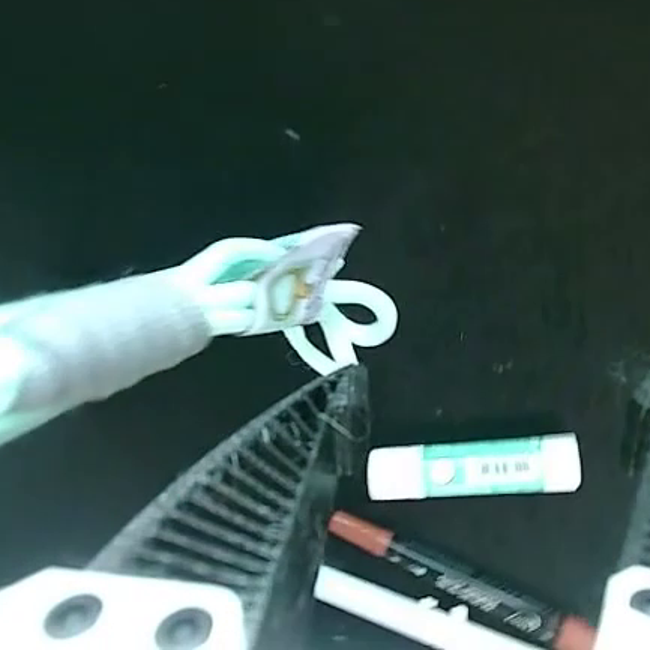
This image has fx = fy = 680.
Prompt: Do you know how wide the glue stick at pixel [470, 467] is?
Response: 2.1 cm

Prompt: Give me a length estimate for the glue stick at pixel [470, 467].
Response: 8.6 cm

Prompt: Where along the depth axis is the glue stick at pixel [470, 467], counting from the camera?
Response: 27.2 cm

